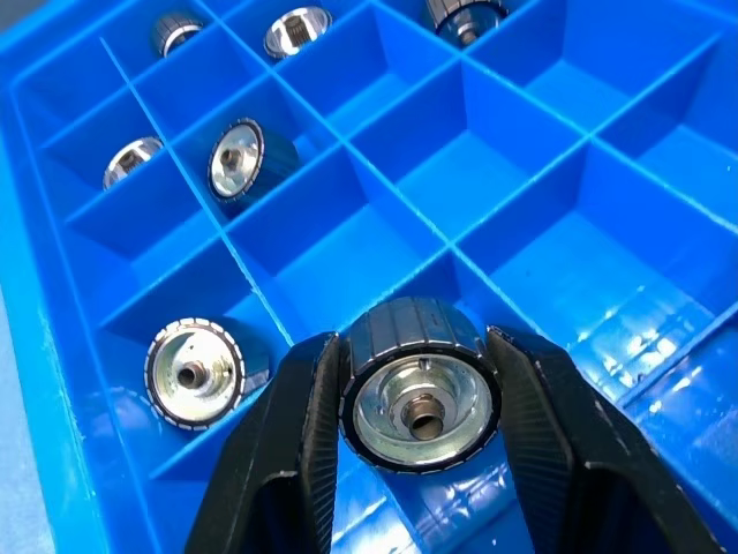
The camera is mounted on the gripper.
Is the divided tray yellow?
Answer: No, the tray is blue.
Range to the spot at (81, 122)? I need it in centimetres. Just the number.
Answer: 19.4
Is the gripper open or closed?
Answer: Closed around a metal part
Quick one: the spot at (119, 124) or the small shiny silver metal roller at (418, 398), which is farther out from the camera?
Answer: spot at (119, 124)
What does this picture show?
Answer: A black two-fingered gripper holds a round silver and black metal part above a blue tray divided into compartments, some of which hold similar parts.
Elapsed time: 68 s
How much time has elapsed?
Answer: 68 seconds
